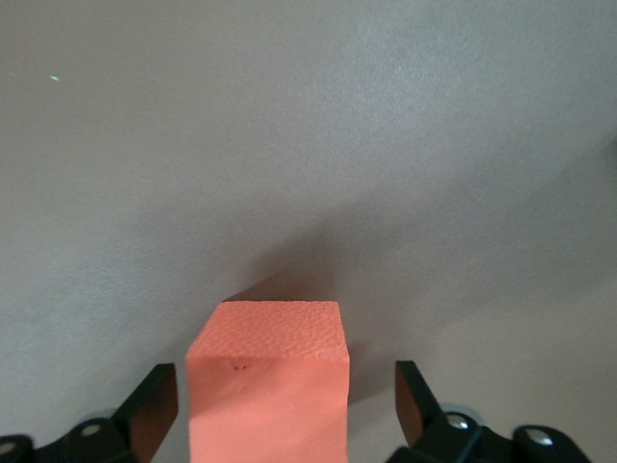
Prompt: How far back from the lens is the surface at (x=41, y=177)? Use centimetres. Answer in JSON.
Response: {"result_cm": 18.0}

Prompt: What's the camera's distance to the orange block at (x=267, y=380)? Use centimetres. Answer in JSON.
Response: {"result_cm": 13.1}

Prompt: How far back from the lens is the surface at (x=17, y=293)? Use centimetres. Answer in JSON.
Response: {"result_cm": 18.8}

Prompt: Is the surface at (x=302, y=311) nearer than 10 cm to the camera or not? Answer in JSON.
Response: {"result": false}

Prompt: Depth estimate for the surface at (x=270, y=356), please. Use centimetres. Answer in JSON.
Response: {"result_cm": 13.2}

Prompt: quick q: the surface at (x=174, y=393) farther from cam than the surface at (x=134, y=176)? Answer in JSON.
Response: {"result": false}

Prompt: So how far away from us is the surface at (x=553, y=298) in this picture? Use centimetres. Answer in JSON.
Response: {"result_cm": 18.9}

